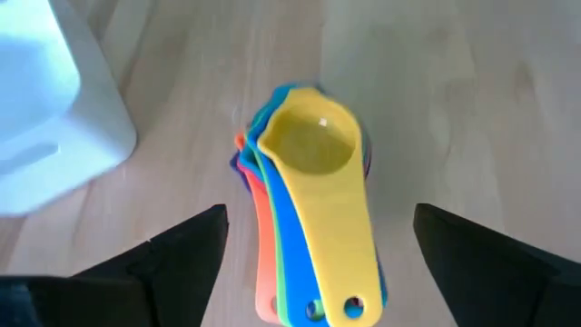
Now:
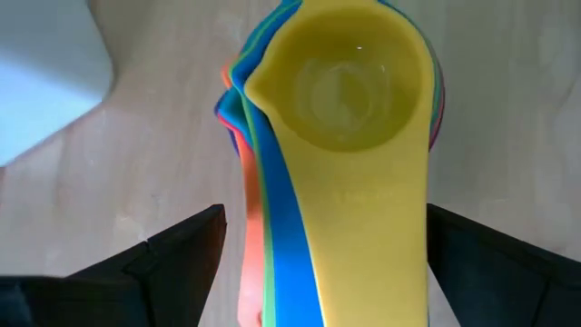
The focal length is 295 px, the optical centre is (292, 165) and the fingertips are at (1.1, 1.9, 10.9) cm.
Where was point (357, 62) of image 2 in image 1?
[319, 129]
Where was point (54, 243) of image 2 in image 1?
[70, 268]
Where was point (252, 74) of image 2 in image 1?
[261, 136]
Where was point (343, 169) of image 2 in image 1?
[319, 185]
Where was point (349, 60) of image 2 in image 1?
[314, 128]
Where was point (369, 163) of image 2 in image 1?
[329, 181]
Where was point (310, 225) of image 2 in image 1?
[303, 216]
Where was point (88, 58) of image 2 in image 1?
[122, 128]
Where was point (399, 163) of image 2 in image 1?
[345, 180]
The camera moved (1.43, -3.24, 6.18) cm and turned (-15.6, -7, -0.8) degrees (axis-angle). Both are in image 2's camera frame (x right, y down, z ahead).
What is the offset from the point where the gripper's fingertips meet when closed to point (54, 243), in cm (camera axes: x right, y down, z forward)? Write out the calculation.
In image 1: (70, 268)
Lens distortion: small
Without the rotation = (70, 268) rotated by (15.6, 7, 0.8) degrees = (130, 177)
Parallax in x = 130 - 54 = 76 px
Pixels from centre = 130 - 292 = -162 px
Depth = (focal length · move right - pixels from centre · move ahead) / parallax = (295 · 1.43 - (-162) · 6.18) / 76 = (421.85 - (-1001.16)) / 76 = 1423.01 / 76 = 18.7 cm
Right of the camera = (x - centre x) · depth / focal length = (54 - 292) · 18.7 / 295 = -15.1 cm
Down from the camera = (y - centre y) · depth / focal length = (243 - 165) · 18.7 / 295 = 4.9 cm
From the fingertips = (right, down, depth) - fingertips = (-15.1, 4.9, 18.7) - (1.1, 1.9, 10.9) = (-16.2, 3.0, 7.8) cm
Between the fingers? no
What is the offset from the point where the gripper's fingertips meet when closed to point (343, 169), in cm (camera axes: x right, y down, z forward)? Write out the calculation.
In image 1: (319, 185)
Lens distortion: small
Without the rotation = (319, 185) rotated by (15.6, 7, 0.8) degrees = (357, 104)
Parallax in y = 104 - 169 = -65 px
Pixels from centre = 104 - 165 = -61 px
Depth = (focal length · move down - pixels from centre · move ahead) / parallax = (295 · (-3.24) - (-61) · 6.18) / (-65) = (-955.8 - (-376.98)) / (-65) = -578.82 / (-65) = 8.9 cm
Right of the camera = (x - centre x) · depth / focal length = (343 - 292) · 8.9 / 295 = 1.5 cm
Down from the camera = (y - centre y) · depth / focal length = (169 - 165) · 8.9 / 295 = 0.1 cm
From the fingertips = (right, down, depth) - fingertips = (1.5, 0.1, 8.9) - (1.1, 1.9, 10.9) = (0.4, -1.8, -2.0) cm
Between the fingers? no
